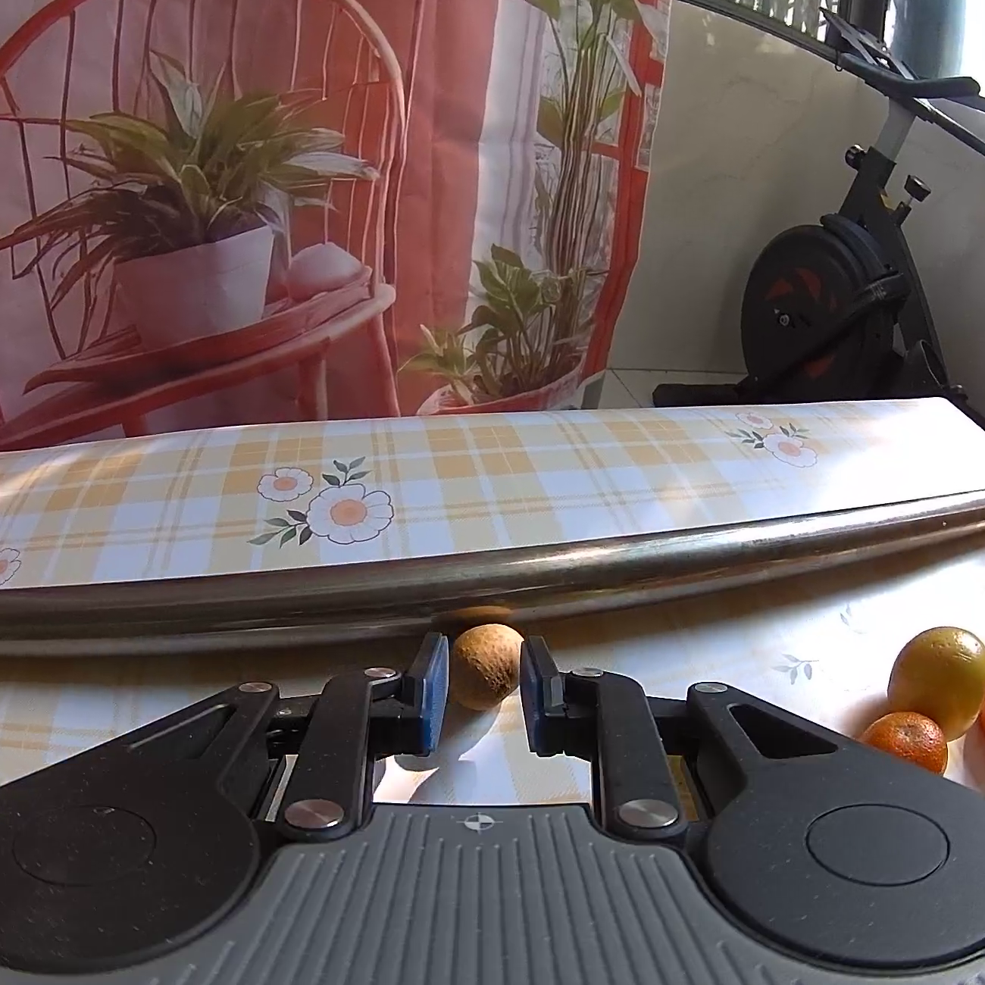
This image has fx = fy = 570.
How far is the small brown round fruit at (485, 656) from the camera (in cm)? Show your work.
True span ~ 2.8 cm
Edges: (480, 710), (488, 624)
Span in pixels = sqrt((488 - 480)**2 + (710 - 624)**2) = 86 px
Distance from the camera = focal length * true span / span in pixels = 570 * 2.8 / 86 = 18.6 cm
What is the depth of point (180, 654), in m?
0.174
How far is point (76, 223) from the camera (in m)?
0.288
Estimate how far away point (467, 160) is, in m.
0.527
